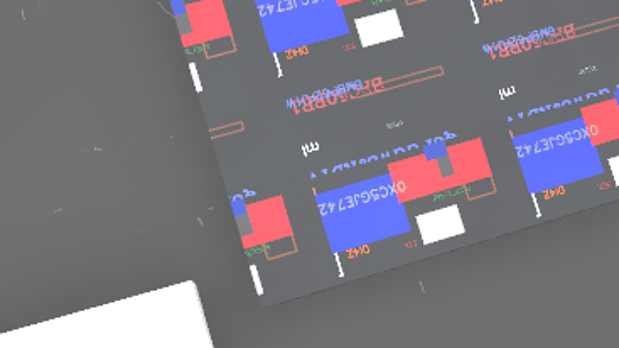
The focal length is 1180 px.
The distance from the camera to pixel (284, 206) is 42.3 centimetres.
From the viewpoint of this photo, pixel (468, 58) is 43.4 centimetres away.
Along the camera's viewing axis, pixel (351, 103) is 43.0 centimetres out.
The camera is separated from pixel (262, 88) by 43.0 centimetres.
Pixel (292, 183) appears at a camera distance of 42.4 centimetres.
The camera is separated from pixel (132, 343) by 40.2 centimetres.
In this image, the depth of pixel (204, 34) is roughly 43.2 centimetres.
